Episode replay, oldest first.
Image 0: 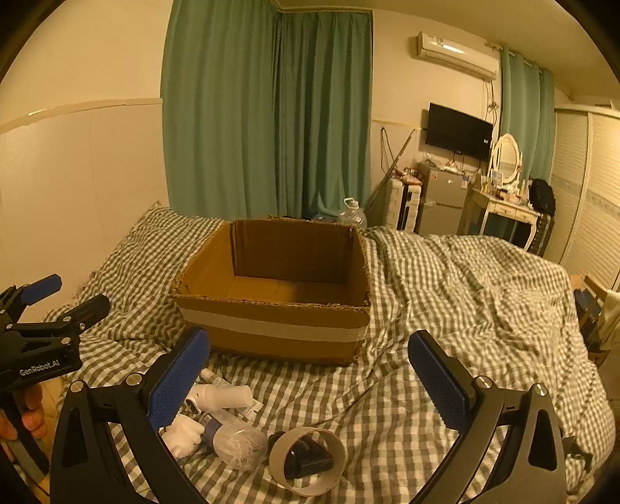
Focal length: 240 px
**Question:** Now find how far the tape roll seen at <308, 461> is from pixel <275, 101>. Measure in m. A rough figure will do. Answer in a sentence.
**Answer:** Pixel <275, 101> and the tape roll seen at <308, 461> sit about 2.6m from each other.

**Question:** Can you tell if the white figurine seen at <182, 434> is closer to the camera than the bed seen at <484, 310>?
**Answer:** Yep

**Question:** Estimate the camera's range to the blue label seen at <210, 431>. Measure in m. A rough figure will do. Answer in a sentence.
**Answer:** From the look of it, the blue label seen at <210, 431> is 0.2m from the camera.

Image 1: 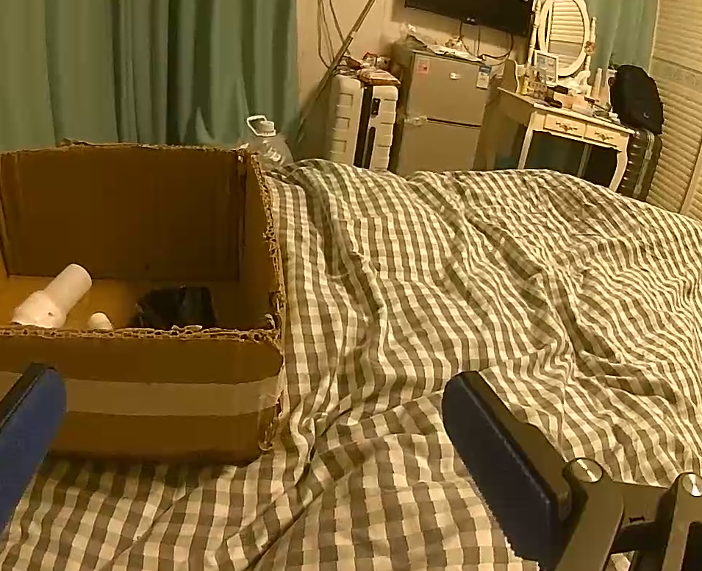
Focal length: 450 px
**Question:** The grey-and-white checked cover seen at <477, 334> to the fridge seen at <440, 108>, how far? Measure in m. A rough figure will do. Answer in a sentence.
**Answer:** The 3D distance between the grey-and-white checked cover seen at <477, 334> and the fridge seen at <440, 108> comes to 1.8m.

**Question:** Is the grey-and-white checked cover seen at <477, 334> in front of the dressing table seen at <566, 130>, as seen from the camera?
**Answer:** Yep

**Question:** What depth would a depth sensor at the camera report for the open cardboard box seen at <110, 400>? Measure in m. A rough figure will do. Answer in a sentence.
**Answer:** The image puts the open cardboard box seen at <110, 400> at a depth of 0.2m.

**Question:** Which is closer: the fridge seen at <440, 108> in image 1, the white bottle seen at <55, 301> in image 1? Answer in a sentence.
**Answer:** Of the fridge seen at <440, 108> in image 1 and the white bottle seen at <55, 301> in image 1, the camera is closer to the white bottle.

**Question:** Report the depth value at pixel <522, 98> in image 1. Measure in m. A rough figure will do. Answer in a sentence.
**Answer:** Measured from the camera, pixel <522, 98> in image 1 is 2.0m away.

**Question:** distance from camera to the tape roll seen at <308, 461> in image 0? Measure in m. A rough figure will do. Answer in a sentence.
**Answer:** From the lens, the tape roll seen at <308, 461> in image 0 is about 0.2m away.

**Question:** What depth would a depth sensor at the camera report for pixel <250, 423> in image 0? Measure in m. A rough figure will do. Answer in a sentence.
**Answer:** The image puts pixel <250, 423> in image 0 at a depth of 0.3m.

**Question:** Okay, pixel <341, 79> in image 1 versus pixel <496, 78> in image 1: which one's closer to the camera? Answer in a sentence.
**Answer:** Checking pixel <341, 79> in image 1 against pixel <496, 78> in image 1, the one with less depth is pixel <341, 79> in image 1.

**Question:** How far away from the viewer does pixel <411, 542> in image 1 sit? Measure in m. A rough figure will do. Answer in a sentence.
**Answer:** The range from the camera to pixel <411, 542> in image 1 is 0.2m.

